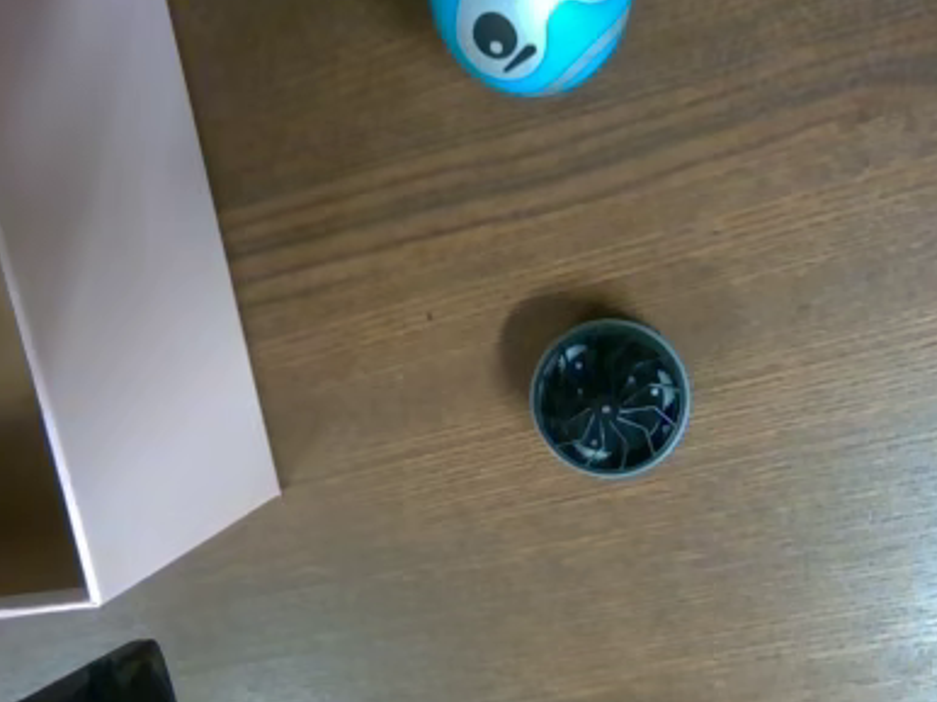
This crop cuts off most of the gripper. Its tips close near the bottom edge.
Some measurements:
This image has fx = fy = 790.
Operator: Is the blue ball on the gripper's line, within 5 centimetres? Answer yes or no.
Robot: No
